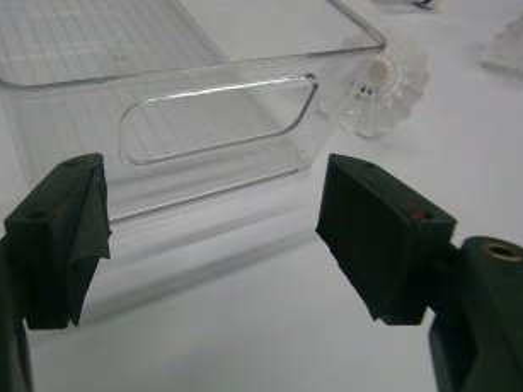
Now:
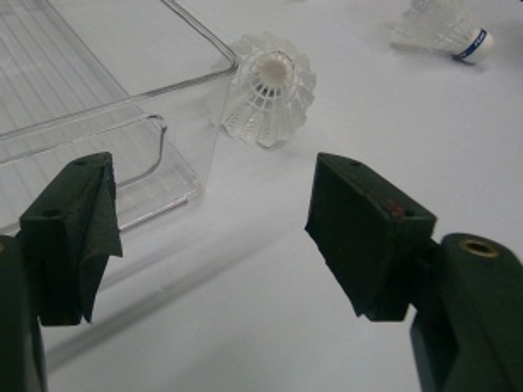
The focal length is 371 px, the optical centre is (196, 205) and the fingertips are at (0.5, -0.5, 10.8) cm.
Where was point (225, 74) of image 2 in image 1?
[374, 51]
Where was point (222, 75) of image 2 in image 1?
[370, 52]
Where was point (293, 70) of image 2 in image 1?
[396, 70]
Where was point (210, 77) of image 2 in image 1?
[361, 51]
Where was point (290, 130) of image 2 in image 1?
[390, 124]
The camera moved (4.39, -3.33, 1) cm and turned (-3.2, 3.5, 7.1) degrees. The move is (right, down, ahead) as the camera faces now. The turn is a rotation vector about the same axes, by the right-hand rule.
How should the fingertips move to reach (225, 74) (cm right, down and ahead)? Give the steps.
Match in image 1: (374, 51)
Lens distortion: small
Corrected for the turn = (374, 51) rotated by (3.2, -3.5, -7.1) degrees = (330, 11)
Disparity in x = 330 - 225 = 105 px
Pixels from centre = 330 - 196 = 134 px
Depth = (focal length · move right - pixels from centre · move ahead) / disparity = (371 · 4.39 - 134 · 1) / 105 = (1628.69 - 134) / 105 = 1494.69 / 105 = 14.2 cm
Right of the camera = (x - centre x) · depth / focal length = (225 - 196) · 14.2 / 371 = 1.1 cm
Down from the camera = (y - centre y) · depth / focal length = (74 - 205) · 14.2 / 371 = -5.0 cm
From the fingertips = (right, down, depth) - fingertips = (1.1, -5.0, 14.2) - (0.5, -0.5, 10.8) = (0.6, -4.5, 3.4) cm
Between the fingers? no
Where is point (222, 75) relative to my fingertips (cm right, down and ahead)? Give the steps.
Match in image 1: (370, 52)
Lens distortion: small
Corrected for the turn = (370, 52) rotated by (3.2, -3.5, -7.1) degrees = (326, 12)
Disparity in x = 326 - 222 = 104 px
Pixels from centre = 326 - 196 = 130 px
Depth = (focal length · move right - pixels from centre · move ahead) / disparity = (371 · 4.39 - 130 · 1) / 104 = (1628.69 - 130) / 104 = 1498.69 / 104 = 14.4 cm
Right of the camera = (x - centre x) · depth / focal length = (222 - 196) · 14.4 / 371 = 1.0 cm
Down from the camera = (y - centre y) · depth / focal length = (75 - 205) · 14.4 / 371 = -5.0 cm
From the fingertips = (right, down, depth) - fingertips = (1.0, -5.0, 14.4) - (0.5, -0.5, 10.8) = (0.5, -4.5, 3.6) cm
Between the fingers? no
